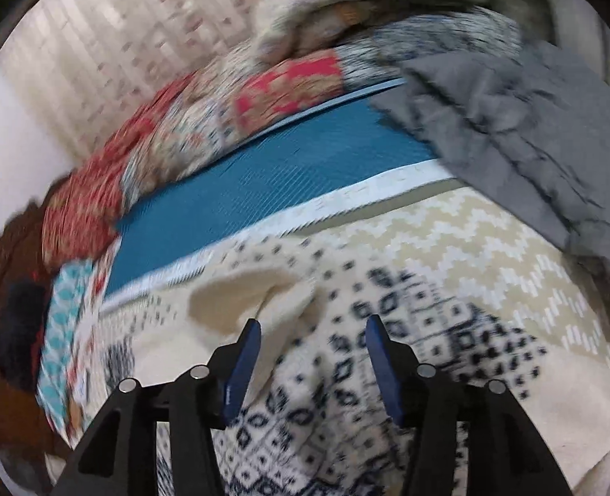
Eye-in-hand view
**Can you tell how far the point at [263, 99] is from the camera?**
Around 44.4 cm

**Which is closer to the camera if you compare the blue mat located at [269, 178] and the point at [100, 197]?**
The blue mat located at [269, 178]

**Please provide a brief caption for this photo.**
Gripper above assorted textiles

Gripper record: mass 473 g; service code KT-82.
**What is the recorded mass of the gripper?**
The recorded mass of the gripper is 473 g.

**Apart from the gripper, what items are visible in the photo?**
The photo shows a blue textured cloth, a crumpled grey cloth, and several patterned fabrics in cream, black, red and beige.

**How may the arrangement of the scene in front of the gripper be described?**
The scene is a close view of an untidy, overlapping pile of soft materials that fills most of the frame.

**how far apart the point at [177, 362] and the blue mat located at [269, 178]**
Around 28.7 cm

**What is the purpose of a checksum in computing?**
A checksum is used to detect errors in data that has been stored or transmitted.

